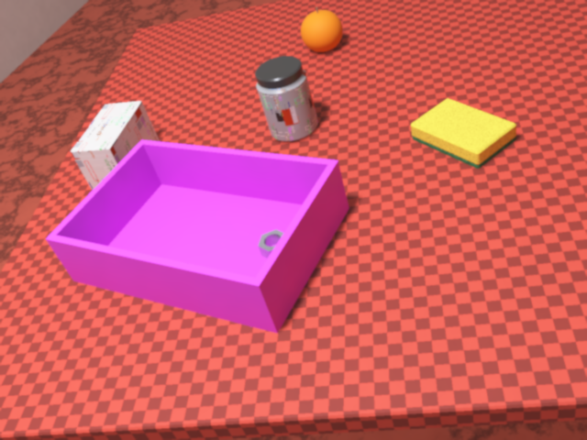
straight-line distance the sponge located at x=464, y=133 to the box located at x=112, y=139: 48.3 cm
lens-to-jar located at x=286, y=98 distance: 87.8 cm
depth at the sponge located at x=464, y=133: 81.0 cm
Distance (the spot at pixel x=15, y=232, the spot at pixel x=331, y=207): 221.0 cm
